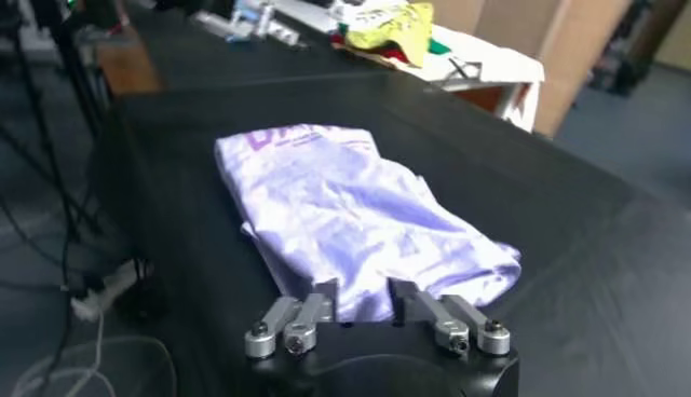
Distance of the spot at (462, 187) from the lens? Roughly 442 millimeters.
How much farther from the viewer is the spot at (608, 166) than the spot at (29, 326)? That's about 1506 millimeters.
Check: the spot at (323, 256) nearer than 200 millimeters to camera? Nope
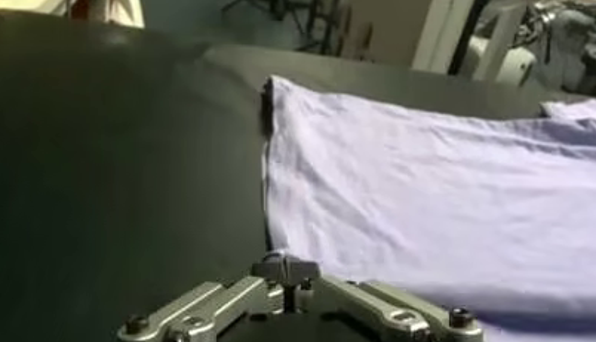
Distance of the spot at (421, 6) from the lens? Roughly 1297 millimeters.
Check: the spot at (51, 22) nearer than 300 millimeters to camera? Nope
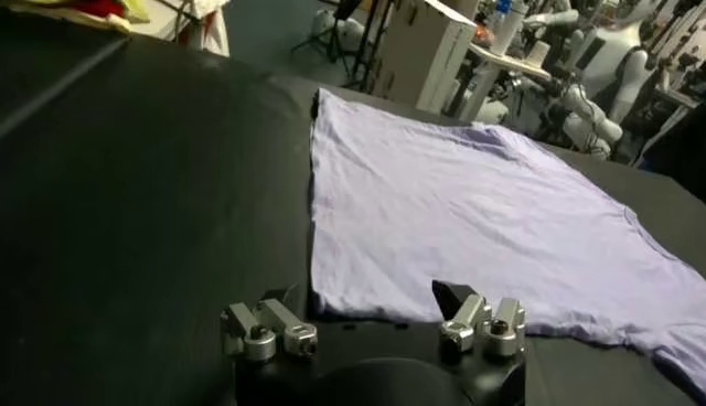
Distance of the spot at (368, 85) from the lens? Roughly 2056 millimeters.
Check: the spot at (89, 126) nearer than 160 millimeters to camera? Nope
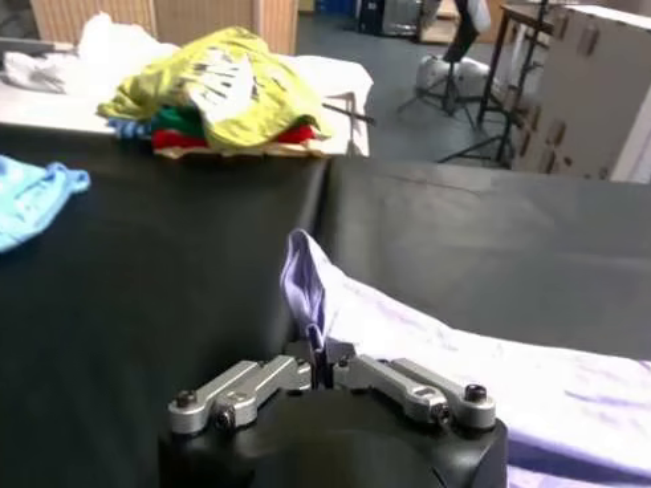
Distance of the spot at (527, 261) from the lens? Roughly 431 millimeters.
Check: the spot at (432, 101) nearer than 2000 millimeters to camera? Nope
